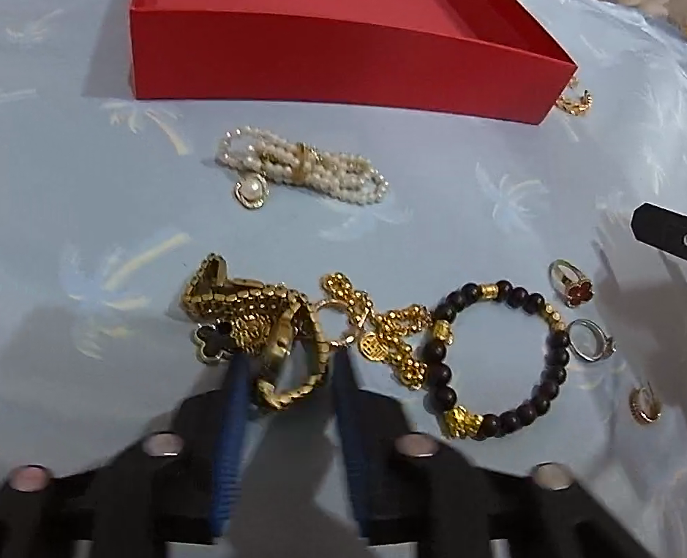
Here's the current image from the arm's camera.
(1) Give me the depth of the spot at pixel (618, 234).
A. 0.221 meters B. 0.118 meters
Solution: A
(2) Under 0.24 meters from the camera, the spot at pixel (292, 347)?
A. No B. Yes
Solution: B
